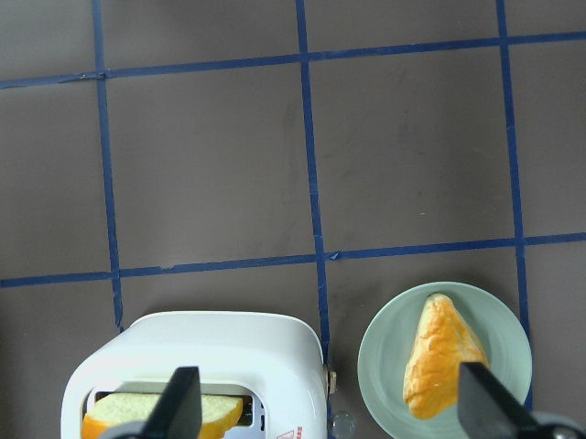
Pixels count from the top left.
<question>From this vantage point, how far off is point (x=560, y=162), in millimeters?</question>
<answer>503 millimeters</answer>
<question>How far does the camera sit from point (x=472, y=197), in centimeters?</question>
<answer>50.5 centimeters</answer>
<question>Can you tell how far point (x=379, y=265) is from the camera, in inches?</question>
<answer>20.0 inches</answer>
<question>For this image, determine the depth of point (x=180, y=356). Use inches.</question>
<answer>14.2 inches</answer>
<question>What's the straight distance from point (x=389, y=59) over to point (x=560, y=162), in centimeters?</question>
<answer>23.8 centimeters</answer>
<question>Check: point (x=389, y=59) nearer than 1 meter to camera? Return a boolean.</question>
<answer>True</answer>
